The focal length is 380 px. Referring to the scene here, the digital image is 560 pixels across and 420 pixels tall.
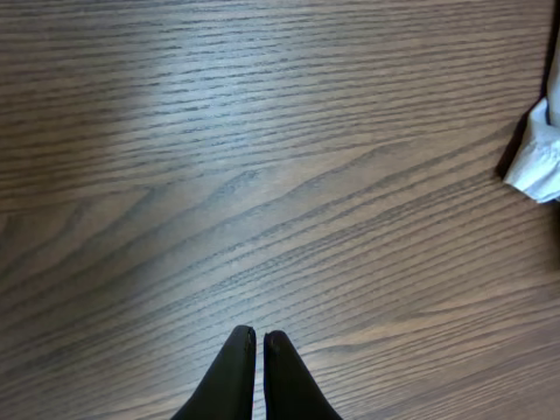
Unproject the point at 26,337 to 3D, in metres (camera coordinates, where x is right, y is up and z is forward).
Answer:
(-0.130, -0.065, 0.186)

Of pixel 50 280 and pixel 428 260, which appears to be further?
pixel 428 260

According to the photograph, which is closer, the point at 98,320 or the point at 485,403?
the point at 98,320

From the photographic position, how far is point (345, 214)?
23.0cm

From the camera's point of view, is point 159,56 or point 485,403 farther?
point 485,403

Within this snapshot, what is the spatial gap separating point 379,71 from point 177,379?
212 mm

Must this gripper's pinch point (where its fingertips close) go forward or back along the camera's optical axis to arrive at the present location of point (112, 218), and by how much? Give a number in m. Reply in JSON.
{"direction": "forward", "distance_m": 0.091}

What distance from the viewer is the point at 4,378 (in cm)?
18.8

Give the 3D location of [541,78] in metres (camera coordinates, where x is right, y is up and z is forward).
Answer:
(0.170, 0.086, 0.253)

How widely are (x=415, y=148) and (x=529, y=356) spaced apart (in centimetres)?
22.2

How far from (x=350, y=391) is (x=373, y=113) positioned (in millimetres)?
190

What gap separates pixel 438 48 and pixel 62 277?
240 mm

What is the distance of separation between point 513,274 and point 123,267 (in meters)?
0.28

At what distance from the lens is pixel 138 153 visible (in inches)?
7.18

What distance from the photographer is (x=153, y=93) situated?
17.8 cm

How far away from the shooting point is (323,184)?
8.65 inches

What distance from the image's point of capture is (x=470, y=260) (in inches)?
10.76

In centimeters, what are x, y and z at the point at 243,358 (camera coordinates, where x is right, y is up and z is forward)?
(-0.7, -2.9, 7.3)

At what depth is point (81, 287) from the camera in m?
0.19

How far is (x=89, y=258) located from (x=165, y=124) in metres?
0.08

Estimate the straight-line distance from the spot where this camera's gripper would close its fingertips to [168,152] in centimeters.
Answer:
12.2

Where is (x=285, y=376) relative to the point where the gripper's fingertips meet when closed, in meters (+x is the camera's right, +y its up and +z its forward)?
(0.006, 0.004, -0.028)

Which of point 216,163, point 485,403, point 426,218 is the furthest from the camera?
point 485,403

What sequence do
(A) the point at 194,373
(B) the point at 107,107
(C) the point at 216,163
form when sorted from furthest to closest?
(A) the point at 194,373
(C) the point at 216,163
(B) the point at 107,107

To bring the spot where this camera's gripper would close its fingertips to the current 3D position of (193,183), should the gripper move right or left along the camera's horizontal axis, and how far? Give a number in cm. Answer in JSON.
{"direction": "left", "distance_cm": 4.0}

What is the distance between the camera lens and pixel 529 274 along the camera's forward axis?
29.7 centimetres

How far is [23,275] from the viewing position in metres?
0.18
